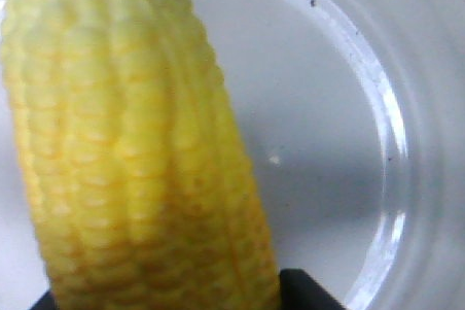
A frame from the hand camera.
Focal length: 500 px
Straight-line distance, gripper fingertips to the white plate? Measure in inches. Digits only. 3
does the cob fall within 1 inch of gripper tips no
